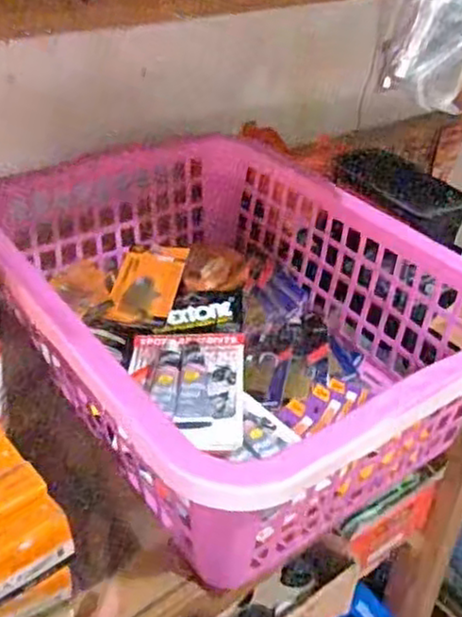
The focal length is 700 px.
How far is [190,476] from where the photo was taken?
1.308 feet

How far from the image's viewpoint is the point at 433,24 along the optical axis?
1.456 feet

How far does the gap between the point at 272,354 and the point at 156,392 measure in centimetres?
13.8

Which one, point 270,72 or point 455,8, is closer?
point 455,8

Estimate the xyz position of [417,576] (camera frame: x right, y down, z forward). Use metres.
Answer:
(0.232, 0.332, 0.892)

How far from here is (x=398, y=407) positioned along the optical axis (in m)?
0.42

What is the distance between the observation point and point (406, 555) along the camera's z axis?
0.89 metres

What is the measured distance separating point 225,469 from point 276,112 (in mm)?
639

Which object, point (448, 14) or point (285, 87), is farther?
point (285, 87)

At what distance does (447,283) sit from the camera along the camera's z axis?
576 millimetres

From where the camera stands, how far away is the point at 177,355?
582 millimetres

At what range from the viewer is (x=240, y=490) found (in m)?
0.40

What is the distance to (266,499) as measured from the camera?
0.40m

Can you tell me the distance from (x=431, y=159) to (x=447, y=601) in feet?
2.12

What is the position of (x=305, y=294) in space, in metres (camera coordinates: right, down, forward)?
(0.076, -0.014, 0.713)

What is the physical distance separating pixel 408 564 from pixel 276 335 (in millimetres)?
408

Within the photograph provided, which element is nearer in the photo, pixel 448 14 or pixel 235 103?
pixel 448 14

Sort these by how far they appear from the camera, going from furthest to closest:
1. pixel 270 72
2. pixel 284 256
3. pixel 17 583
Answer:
pixel 270 72
pixel 284 256
pixel 17 583

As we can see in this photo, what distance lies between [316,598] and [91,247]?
42.0cm

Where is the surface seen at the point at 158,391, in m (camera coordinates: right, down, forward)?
(-0.055, 0.063, 0.545)

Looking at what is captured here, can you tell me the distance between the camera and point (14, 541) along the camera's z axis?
0.43 metres

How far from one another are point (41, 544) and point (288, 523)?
0.16 metres

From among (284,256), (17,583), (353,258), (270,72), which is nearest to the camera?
(17,583)
